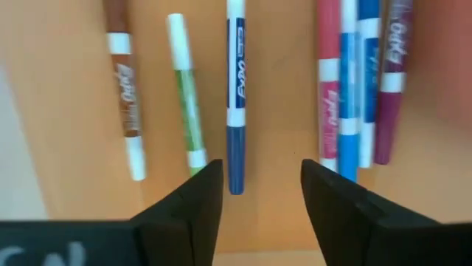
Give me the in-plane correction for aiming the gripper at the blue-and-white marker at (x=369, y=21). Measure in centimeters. right by 5.9 and up by 6.7
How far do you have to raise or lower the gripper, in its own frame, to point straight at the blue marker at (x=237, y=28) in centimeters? up by 6.4
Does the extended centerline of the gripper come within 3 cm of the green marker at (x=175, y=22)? No
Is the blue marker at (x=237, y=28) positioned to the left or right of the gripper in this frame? left
